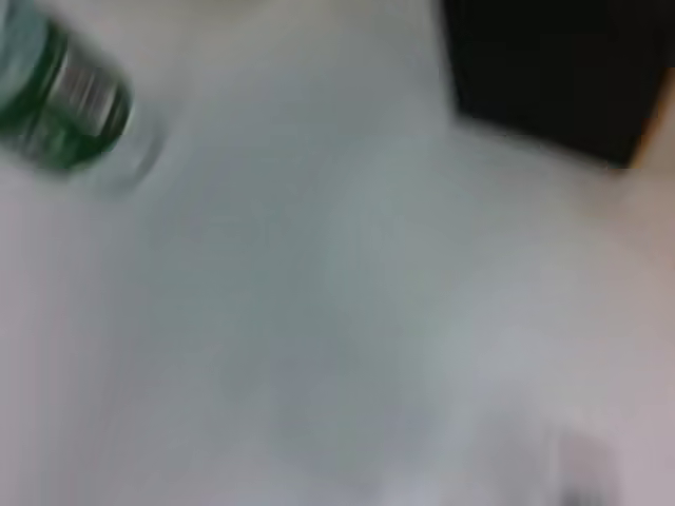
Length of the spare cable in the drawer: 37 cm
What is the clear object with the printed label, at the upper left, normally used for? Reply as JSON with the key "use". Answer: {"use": "holding drinks or other liquids"}
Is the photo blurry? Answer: Yes, the photo is blurry.
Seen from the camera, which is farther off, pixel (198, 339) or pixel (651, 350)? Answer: In this photo, of pixel (198, 339) and pixel (651, 350), the more distant one is pixel (198, 339).
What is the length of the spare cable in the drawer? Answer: The spare cable in the drawer is 37 cm long.
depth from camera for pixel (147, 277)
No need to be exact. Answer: Pixel (147, 277) lies at roughly 285 millimeters from the camera.
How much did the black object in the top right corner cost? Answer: The photo can't show what the black object cost, so I can't tell.
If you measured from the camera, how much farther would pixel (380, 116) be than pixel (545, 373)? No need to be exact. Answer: The distance from the camera to pixel (380, 116) exceeds that to pixel (545, 373) by 47 millimeters.
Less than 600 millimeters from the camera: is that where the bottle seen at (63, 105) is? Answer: yes
